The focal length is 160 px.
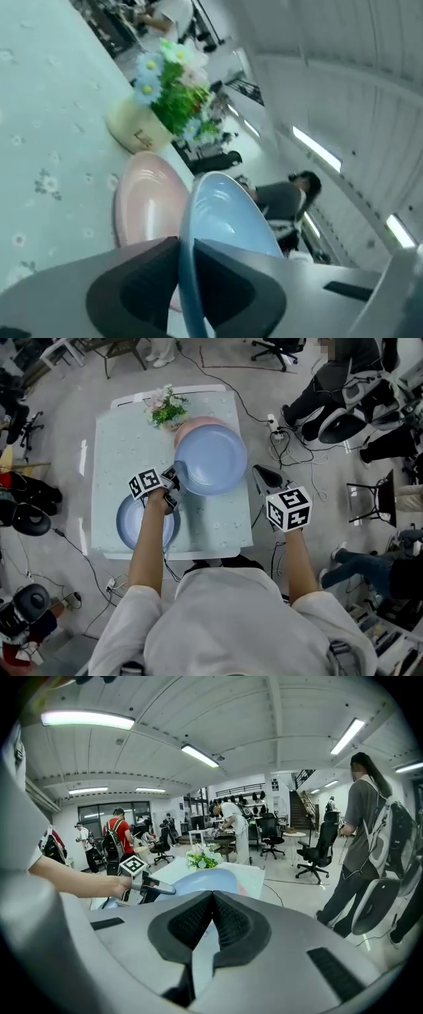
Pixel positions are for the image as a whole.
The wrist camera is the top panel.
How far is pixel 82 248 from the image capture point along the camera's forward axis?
100 millimetres

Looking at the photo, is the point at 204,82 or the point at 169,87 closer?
the point at 169,87

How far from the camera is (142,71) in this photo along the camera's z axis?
156 millimetres

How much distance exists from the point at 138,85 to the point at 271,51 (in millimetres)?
3771

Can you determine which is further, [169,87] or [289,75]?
[289,75]

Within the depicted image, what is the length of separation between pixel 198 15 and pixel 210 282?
3.406 meters

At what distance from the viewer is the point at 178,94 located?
20.0 cm

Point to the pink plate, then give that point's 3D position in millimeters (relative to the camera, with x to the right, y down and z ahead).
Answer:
(145, 204), at (-99, 56, 225)

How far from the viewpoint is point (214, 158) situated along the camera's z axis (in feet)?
6.362

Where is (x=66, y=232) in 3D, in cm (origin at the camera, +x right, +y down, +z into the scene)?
(-11.7, 5.6, 9.1)

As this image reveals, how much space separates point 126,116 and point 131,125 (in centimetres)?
1.5

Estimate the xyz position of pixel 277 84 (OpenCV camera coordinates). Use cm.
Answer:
(160.5, -191.7, 335.7)

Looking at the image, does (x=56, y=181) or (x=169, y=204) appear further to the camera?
(x=169, y=204)

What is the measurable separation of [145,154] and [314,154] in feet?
12.157

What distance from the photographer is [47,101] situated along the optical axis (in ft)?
0.352

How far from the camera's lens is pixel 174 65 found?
165mm

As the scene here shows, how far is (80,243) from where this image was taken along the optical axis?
10.0cm

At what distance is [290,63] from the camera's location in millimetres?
2512
